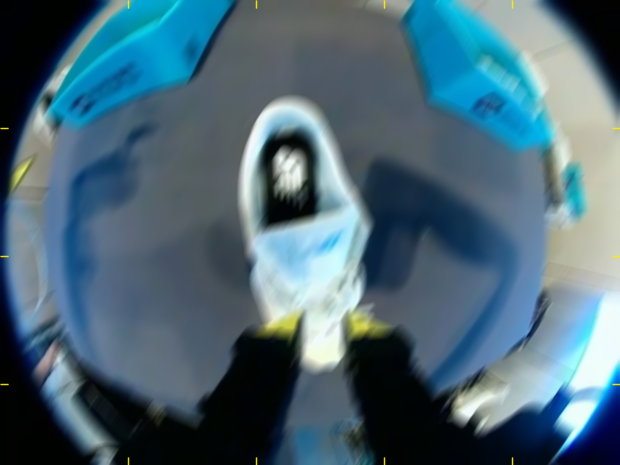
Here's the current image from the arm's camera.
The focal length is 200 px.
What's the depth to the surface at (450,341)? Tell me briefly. Looks like 321 mm.
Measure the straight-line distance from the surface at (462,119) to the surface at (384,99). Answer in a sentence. It's about 188 mm.
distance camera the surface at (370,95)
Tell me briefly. Close to 253 mm.
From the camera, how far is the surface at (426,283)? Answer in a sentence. I'd estimate 292 mm.
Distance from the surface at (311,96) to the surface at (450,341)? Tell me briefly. roughly 504 mm
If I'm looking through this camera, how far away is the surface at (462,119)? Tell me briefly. Looks like 288 mm.
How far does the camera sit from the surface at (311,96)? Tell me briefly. Depth: 238 mm.
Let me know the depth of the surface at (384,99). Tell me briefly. 257 mm or so.
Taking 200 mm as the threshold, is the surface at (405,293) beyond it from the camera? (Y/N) Y
